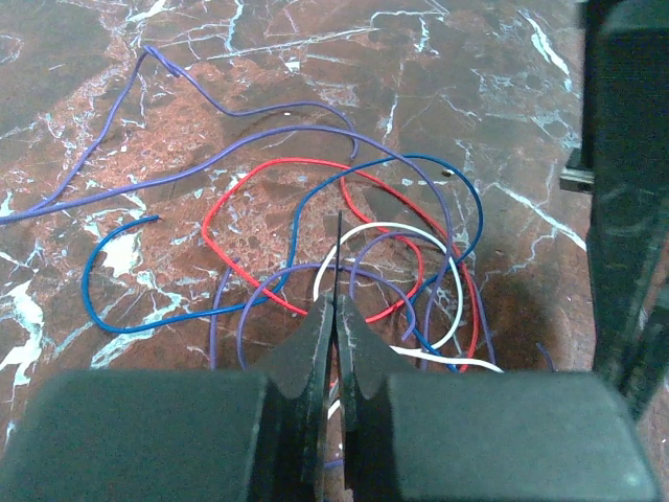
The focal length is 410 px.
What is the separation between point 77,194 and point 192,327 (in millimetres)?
89

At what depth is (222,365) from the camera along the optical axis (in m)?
0.156

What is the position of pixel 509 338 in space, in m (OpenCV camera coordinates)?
(0.078, 0.038, 0.182)

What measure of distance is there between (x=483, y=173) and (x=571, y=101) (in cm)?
12.3

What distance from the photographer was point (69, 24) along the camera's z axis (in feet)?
0.853

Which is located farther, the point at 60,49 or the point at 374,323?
the point at 60,49

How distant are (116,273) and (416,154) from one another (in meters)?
0.169

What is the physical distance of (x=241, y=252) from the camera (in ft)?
0.606

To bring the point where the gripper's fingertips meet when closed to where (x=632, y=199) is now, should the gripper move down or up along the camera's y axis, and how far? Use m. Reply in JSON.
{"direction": "up", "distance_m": 0.032}

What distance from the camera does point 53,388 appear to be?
34mm

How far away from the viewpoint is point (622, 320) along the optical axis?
0.116 meters

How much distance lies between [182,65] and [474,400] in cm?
27.8

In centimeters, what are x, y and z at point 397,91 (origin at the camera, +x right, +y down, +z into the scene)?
(4.1, -10.8, 27.3)

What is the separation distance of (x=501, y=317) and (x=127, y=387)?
0.181 metres

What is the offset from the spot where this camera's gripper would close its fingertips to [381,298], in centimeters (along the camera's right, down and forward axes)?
(2.6, 0.3, 3.3)

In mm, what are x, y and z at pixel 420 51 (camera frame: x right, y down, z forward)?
(64, -151, 306)

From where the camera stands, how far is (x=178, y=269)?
17.6cm

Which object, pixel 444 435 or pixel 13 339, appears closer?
pixel 444 435

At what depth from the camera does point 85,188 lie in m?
0.191

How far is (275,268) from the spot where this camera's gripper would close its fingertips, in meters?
0.041

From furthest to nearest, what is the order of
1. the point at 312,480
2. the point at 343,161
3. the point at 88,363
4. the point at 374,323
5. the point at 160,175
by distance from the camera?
the point at 343,161
the point at 160,175
the point at 374,323
the point at 88,363
the point at 312,480

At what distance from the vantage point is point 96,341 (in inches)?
6.04

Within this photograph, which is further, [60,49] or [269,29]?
[269,29]

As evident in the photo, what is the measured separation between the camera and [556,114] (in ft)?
0.942

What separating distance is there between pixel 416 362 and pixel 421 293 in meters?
0.033

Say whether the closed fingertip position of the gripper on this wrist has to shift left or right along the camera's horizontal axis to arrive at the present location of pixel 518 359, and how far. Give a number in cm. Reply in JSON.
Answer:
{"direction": "right", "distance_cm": 8.6}

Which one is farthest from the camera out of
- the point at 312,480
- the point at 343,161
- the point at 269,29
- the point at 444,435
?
the point at 269,29
